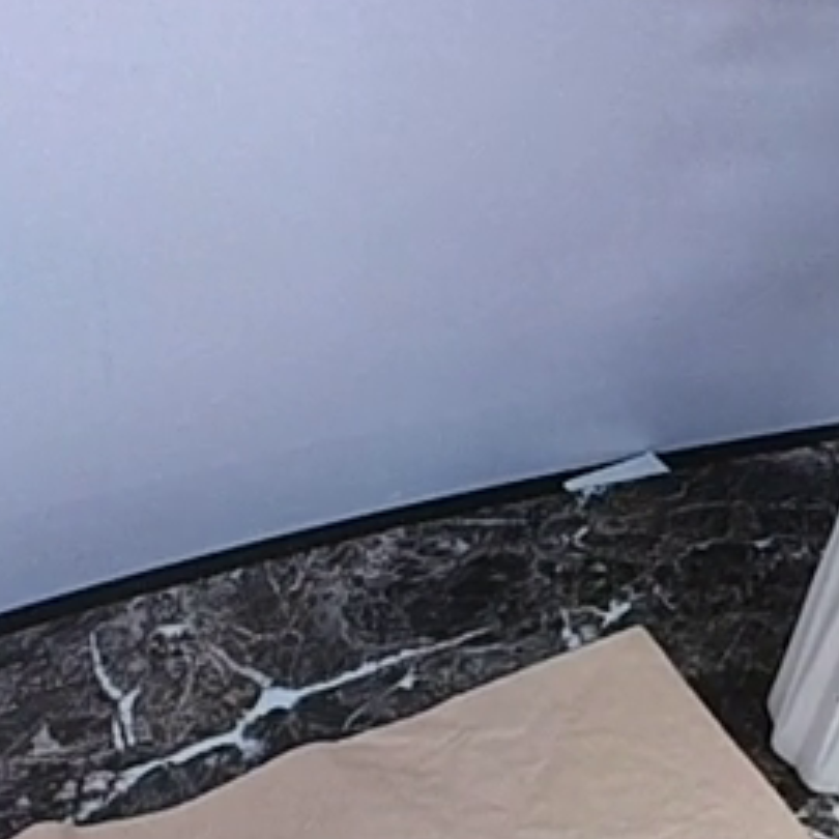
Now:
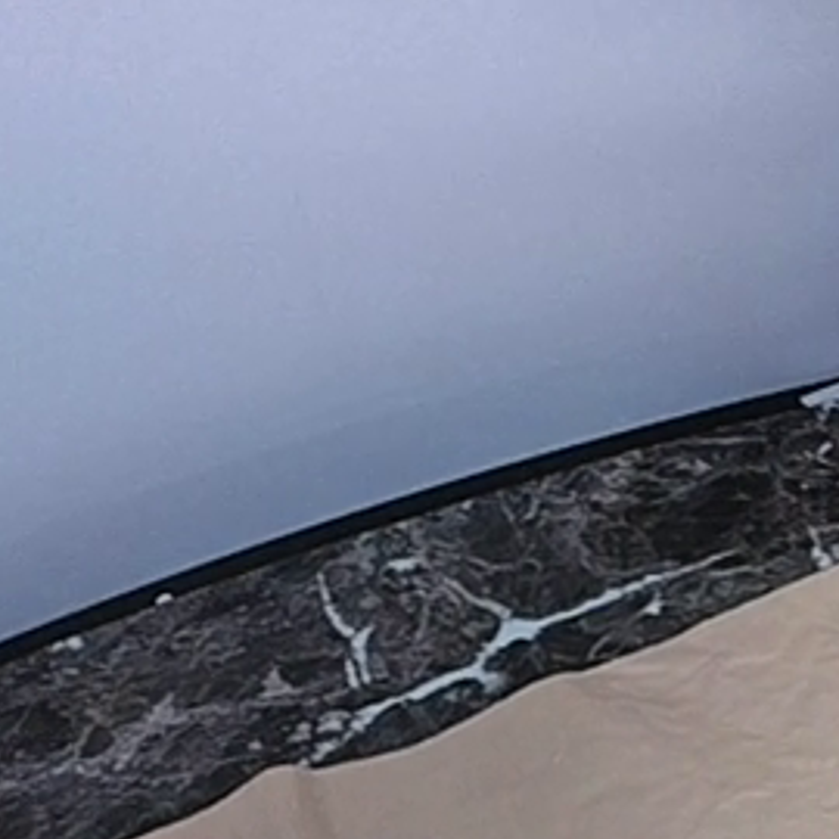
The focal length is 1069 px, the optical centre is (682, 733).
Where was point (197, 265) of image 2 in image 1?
out of view
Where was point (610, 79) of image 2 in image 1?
[401, 166]
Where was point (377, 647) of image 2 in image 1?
[143, 710]
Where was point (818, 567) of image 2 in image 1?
[567, 647]
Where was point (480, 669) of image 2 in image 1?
[239, 736]
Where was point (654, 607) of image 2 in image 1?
[407, 681]
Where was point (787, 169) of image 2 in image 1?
[563, 261]
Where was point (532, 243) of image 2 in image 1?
[314, 322]
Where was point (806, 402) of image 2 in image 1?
[568, 487]
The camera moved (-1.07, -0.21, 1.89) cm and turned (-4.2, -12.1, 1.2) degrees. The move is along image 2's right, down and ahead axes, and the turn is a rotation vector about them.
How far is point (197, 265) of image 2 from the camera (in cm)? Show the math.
Match in image 1: out of view, so can't triangulate
Estimated depth ~ 37.0 cm
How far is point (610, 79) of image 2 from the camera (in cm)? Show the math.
Match in image 1: (401, 166)
Lens distortion: too large to triangulate
Estimated depth ~ 37.3 cm
